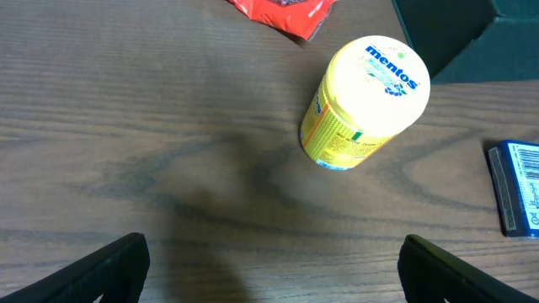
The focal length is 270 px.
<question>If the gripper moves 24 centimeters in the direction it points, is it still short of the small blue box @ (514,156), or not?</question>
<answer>No.</answer>
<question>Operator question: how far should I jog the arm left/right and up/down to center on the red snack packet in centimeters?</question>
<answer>2.2 centimeters to the right; 7.4 centimeters up.</answer>
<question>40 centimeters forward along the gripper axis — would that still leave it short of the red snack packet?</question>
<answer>No.</answer>
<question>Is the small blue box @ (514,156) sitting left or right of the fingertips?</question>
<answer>Right.</answer>
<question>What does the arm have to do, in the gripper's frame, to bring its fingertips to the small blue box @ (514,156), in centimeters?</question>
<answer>19.3 centimeters to the right; 2.6 centimeters down; 12.1 centimeters forward.</answer>
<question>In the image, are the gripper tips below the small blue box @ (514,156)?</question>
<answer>Yes.</answer>
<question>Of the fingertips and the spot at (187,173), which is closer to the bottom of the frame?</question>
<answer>The fingertips.</answer>
